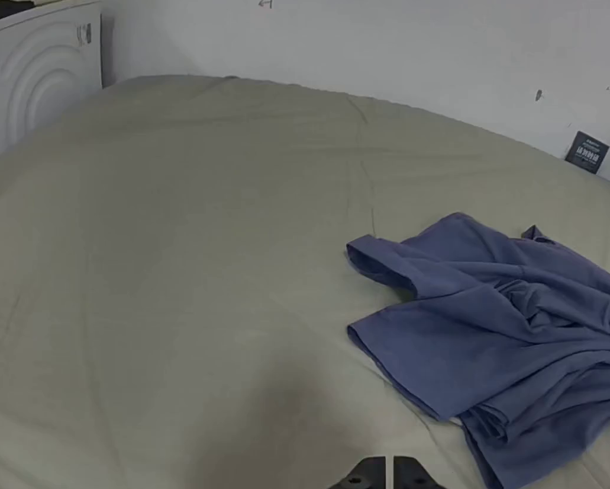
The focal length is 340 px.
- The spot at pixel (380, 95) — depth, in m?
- 1.110 m.
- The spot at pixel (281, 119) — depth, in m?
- 0.679 m.
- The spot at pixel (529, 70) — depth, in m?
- 0.918 m.
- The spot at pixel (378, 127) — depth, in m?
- 0.716 m.
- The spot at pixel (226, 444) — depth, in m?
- 0.203 m.
